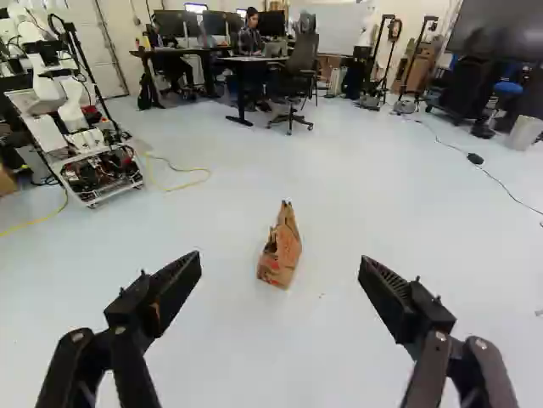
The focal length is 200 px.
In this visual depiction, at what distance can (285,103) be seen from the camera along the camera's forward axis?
2.846m

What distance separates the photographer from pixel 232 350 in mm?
868

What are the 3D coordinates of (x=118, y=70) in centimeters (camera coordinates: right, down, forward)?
(-327.3, -286.5, 403.1)

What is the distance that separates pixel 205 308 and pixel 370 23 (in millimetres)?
5810

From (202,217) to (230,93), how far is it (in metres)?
4.293

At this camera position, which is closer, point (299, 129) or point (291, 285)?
point (291, 285)

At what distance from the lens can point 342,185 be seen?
1.875 m

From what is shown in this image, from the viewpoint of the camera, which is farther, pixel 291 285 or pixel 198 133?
pixel 198 133

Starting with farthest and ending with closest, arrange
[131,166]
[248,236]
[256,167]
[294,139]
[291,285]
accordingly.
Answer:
[294,139] → [256,167] → [131,166] → [248,236] → [291,285]

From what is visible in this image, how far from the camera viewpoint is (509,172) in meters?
2.129

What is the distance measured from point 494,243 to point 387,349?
3.826 ft

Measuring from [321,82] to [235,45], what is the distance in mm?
3488

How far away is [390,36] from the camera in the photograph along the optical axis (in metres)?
3.824

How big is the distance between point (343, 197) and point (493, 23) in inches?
164.19

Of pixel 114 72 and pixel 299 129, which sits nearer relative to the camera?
pixel 299 129

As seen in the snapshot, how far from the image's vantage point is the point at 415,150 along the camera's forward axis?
2.545 meters

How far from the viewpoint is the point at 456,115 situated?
11.201 feet

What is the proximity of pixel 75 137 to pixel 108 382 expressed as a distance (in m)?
1.363

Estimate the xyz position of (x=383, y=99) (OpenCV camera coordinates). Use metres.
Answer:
(2.258, -2.429, 4.372)

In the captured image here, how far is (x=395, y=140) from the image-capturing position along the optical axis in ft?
9.049

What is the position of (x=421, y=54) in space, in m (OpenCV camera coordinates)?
(3.164, -3.513, 4.447)

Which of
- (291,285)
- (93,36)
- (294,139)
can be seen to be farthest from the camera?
(93,36)

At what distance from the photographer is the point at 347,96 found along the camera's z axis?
193.84 inches
